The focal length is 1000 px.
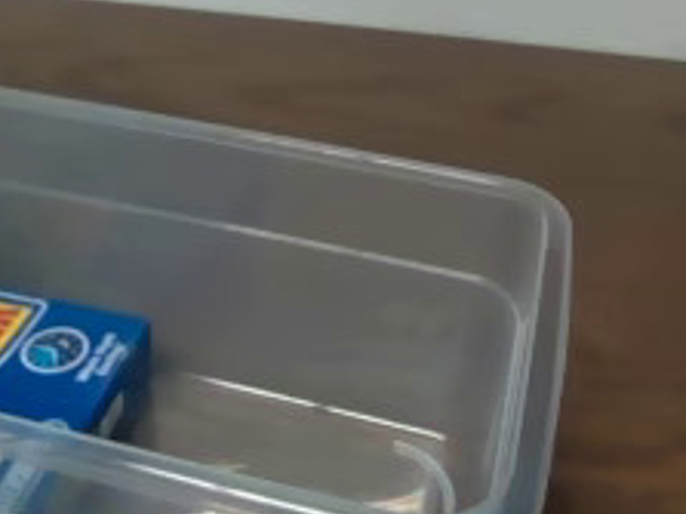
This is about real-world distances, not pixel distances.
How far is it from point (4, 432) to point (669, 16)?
487 millimetres

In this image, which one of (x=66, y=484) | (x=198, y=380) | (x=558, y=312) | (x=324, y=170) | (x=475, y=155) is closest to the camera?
(x=66, y=484)

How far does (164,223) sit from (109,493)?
13.2 centimetres

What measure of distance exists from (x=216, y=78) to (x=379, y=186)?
10.88 inches

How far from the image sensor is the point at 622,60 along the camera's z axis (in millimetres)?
597

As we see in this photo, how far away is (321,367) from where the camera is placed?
33.9 cm

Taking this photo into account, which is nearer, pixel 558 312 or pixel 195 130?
pixel 558 312

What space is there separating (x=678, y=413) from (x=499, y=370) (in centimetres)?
10.8

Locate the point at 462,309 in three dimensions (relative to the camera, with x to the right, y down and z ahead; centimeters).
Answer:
(3.6, 1.5, 30.9)

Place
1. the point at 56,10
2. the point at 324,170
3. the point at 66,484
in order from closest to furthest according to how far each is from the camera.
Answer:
the point at 66,484 → the point at 324,170 → the point at 56,10

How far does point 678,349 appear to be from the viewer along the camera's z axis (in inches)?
15.27

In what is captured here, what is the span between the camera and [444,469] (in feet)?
1.09

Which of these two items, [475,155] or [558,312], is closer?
[558,312]

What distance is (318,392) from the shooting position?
34.6 centimetres

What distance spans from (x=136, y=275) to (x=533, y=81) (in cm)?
31.1

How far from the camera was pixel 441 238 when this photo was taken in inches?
11.71

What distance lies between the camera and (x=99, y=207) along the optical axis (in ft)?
1.06

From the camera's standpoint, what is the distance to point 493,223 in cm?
28.7

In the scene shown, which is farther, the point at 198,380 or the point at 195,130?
the point at 198,380

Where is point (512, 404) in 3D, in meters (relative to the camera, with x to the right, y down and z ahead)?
(0.038, 0.033, 0.230)

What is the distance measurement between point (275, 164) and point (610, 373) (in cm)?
15.6

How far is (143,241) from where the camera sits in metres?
0.33

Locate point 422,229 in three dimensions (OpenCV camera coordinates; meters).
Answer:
(0.023, -0.009, 0.298)
